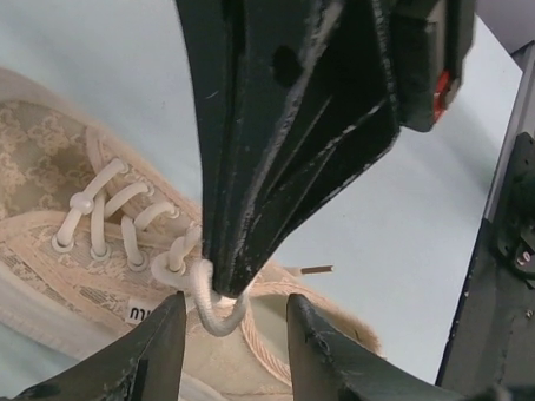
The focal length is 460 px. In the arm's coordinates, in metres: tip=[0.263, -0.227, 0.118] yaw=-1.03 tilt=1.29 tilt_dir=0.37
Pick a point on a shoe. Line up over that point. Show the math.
Shoe: pixel (43, 218)
Spot straight below the gripper: (229, 307)
Offset right in the picture ≈ -0.055 m
Offset up in the picture ≈ 0.042 m
Picture right, in the arm's axes = (cos(yaw), sin(yaw)) = (cos(-1.03), sin(-1.03)) = (0.515, -0.857)
Picture up, in the arm's axes = (-sin(yaw), cos(yaw)) = (0.857, 0.515)
Move = offset right × picture right + offset up × picture up = -0.055 × (0.515, -0.857) + 0.042 × (0.857, 0.515) = (0.008, 0.069) m
Target = tip + move = (0.263, -0.227) + (0.008, 0.069) = (0.271, -0.158) m
Distance to move = √(0.008² + 0.069²) = 0.069 m
Lined up to begin with (within 0.02 m)? 0.069 ≥ 0.02, so no
